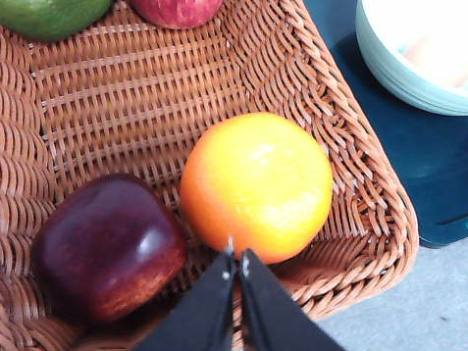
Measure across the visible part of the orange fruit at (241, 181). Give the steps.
Real size ~ 7.3 cm
Endpoints: (187, 163), (328, 210)
Size in pixels = sqrt((328 - 187)**2 + (210 - 163)**2) = 149 px
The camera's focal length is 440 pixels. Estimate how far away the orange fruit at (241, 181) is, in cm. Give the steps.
Distance = focal length * real size / size in pixels = 440 * 7.3 / 149 = 21.6 cm
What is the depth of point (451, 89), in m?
0.27
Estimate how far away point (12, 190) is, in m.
0.21
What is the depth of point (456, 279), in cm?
27.5
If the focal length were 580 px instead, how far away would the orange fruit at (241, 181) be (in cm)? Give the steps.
Distance = focal length * real size / size in pixels = 580 * 7.3 / 149 = 28.4 cm
